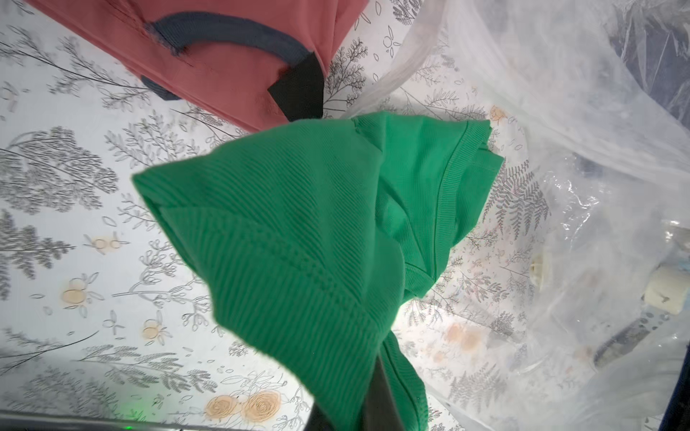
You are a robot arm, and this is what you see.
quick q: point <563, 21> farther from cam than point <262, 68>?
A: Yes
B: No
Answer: A
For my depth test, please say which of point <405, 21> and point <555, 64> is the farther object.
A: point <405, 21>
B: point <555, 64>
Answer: B
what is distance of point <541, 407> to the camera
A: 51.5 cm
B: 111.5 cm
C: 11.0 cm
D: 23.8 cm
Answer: A
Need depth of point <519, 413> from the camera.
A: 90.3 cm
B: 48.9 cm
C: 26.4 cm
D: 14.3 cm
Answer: B
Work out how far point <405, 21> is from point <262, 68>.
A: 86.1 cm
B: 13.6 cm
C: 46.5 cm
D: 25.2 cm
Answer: B
